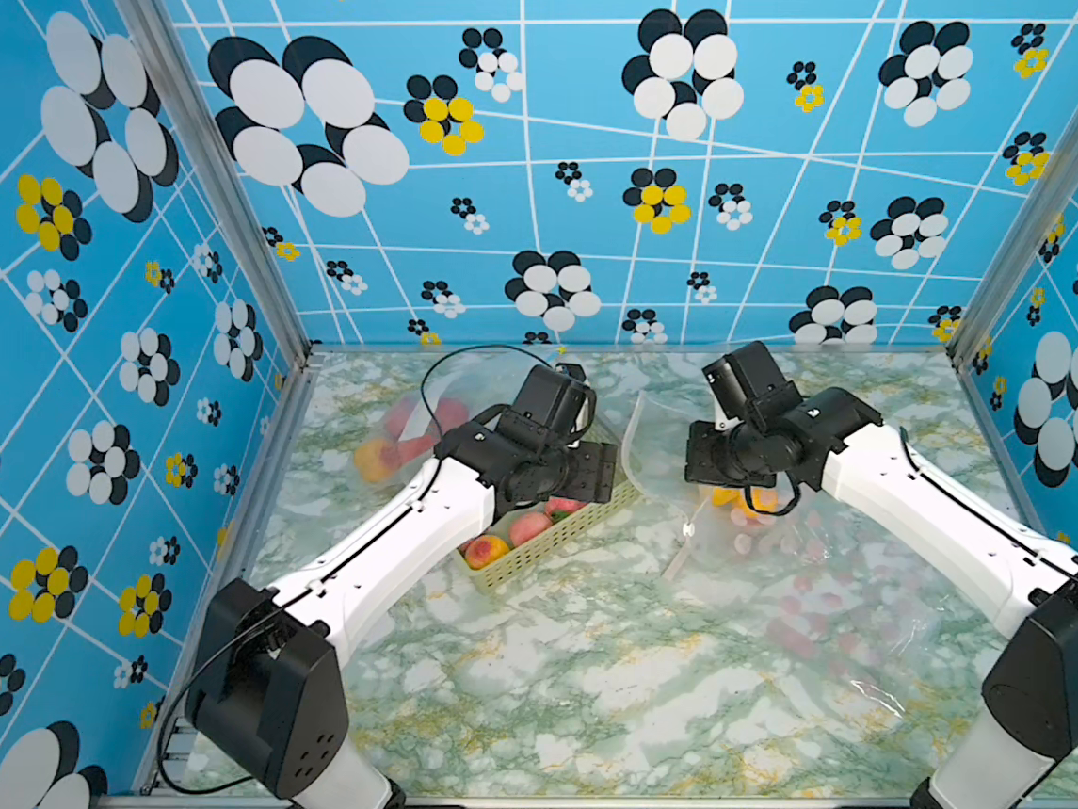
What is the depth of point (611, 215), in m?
1.072
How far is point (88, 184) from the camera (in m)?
0.766
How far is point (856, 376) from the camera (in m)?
1.191
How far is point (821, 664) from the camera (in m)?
0.881
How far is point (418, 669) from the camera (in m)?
0.884
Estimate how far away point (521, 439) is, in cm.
64.2
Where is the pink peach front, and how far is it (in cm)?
(525, 526), 94.1 cm
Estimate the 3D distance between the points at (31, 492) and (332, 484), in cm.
40.1
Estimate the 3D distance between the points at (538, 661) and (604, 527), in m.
0.211
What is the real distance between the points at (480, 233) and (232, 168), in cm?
36.0
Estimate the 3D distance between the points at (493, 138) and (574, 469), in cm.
51.3
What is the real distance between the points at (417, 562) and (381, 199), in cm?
70.7
